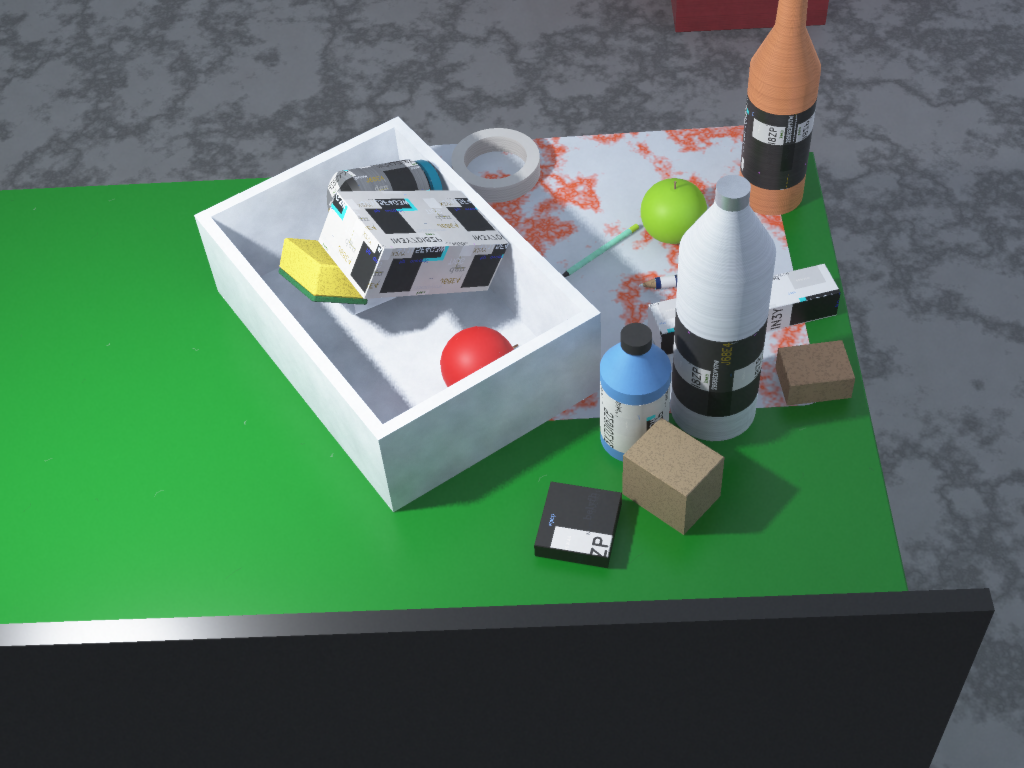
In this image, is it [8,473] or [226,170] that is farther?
[226,170]

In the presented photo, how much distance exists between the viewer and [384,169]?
150.5 cm

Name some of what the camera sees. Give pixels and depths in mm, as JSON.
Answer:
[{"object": "box", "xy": [578, 524], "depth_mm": 1363}, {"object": "bottle", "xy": [632, 389], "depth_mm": 1343}]

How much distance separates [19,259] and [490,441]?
0.639 m

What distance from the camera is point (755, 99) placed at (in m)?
1.532

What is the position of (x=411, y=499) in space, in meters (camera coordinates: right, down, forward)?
(-0.101, 0.116, 1.412)

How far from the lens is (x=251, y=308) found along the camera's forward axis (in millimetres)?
1505

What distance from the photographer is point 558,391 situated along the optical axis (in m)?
1.446

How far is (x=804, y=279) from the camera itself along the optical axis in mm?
1525

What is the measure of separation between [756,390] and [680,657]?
0.363m

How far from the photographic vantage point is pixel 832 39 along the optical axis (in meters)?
2.910

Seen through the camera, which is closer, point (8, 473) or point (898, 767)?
point (898, 767)

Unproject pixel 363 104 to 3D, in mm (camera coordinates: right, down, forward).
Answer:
(-301, -566, 2859)

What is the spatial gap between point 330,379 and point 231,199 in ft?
0.949

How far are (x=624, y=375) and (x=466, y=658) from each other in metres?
0.338

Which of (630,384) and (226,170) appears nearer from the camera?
(630,384)

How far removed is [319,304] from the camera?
1.587 metres

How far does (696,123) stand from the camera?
276.8 cm
